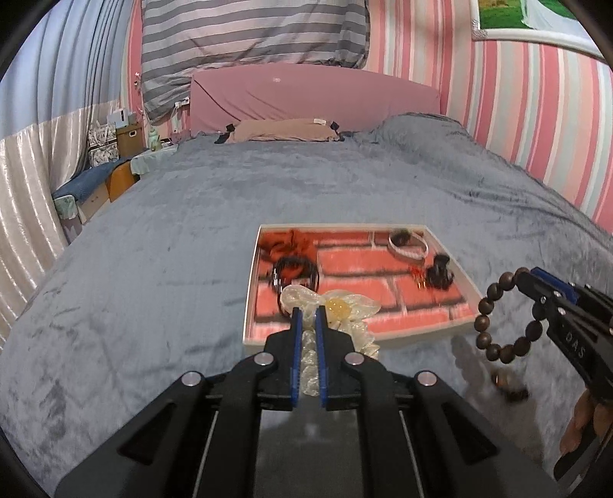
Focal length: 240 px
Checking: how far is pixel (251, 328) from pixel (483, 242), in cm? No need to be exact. approx 55 centimeters
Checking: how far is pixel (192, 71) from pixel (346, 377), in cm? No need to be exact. approx 201 centimeters
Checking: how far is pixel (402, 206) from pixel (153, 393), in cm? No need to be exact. approx 65 centimeters
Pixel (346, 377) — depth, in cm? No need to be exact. Looks like 7 centimeters.
